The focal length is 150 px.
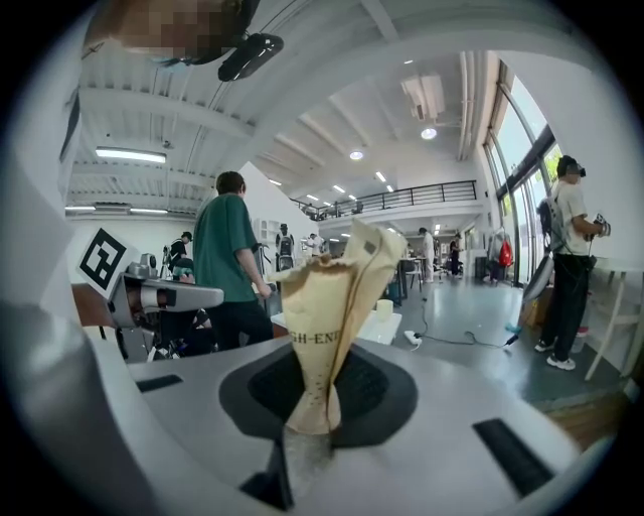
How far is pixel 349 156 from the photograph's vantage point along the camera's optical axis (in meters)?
6.71

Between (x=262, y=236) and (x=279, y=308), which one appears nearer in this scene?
(x=279, y=308)

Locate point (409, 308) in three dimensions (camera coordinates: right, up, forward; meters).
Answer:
(1.256, -0.763, 2.059)

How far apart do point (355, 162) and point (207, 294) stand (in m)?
8.18

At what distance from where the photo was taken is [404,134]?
477.0 cm

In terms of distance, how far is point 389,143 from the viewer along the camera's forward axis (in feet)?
18.30

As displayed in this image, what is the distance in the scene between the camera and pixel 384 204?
622.0cm

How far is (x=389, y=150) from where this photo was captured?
5.69 m

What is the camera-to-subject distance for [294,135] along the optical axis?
5504 mm

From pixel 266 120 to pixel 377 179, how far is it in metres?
7.18

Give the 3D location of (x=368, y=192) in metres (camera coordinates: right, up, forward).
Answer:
(2.603, 3.853, 8.509)

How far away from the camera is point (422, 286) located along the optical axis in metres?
3.37

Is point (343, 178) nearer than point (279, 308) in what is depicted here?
No

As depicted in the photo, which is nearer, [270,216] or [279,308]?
[279,308]

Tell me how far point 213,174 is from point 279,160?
5.17m

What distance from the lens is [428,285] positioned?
3.42m

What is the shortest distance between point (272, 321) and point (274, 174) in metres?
8.82
